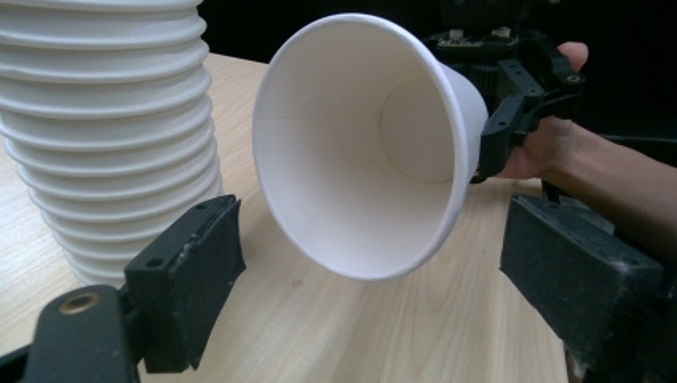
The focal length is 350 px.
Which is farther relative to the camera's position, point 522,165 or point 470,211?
point 470,211

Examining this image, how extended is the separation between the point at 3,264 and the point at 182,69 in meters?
0.176

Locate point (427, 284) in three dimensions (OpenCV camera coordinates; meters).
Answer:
(0.056, 0.059, 0.219)

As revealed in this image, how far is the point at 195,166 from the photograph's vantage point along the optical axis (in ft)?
0.566

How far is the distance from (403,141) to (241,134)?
0.234 m

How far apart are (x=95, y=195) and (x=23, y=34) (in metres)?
0.063

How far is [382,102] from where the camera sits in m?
0.167

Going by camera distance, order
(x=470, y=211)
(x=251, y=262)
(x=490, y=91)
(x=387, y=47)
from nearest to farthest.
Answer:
(x=387, y=47) < (x=490, y=91) < (x=251, y=262) < (x=470, y=211)

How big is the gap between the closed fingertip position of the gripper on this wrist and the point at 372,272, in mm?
27

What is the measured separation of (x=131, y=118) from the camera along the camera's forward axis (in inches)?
5.44

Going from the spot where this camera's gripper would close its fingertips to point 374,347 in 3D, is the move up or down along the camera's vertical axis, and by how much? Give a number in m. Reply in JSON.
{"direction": "down", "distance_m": 0.074}

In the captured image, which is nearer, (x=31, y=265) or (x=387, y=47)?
(x=387, y=47)

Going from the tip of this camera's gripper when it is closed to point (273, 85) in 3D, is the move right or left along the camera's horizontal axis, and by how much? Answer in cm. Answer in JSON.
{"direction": "left", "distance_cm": 3.4}

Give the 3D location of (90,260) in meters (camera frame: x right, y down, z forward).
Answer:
(-0.124, 0.034, 0.171)

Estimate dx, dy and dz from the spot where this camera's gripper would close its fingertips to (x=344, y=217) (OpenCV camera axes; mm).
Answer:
(-7, 4, 42)

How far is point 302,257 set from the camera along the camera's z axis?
230 millimetres

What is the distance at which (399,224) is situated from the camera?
0.498 ft

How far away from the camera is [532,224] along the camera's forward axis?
0.076 metres

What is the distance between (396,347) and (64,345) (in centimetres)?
16.1

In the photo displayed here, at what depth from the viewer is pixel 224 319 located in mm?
187

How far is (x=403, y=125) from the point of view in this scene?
174mm

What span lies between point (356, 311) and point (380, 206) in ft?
0.236

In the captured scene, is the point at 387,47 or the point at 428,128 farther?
the point at 428,128

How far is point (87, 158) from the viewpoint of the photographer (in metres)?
0.140

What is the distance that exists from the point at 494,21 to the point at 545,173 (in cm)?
12.0

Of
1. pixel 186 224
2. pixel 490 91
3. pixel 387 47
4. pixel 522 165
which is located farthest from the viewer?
pixel 522 165

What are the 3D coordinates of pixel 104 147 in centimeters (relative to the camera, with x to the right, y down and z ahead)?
(-9.3, -1.8, 13.6)
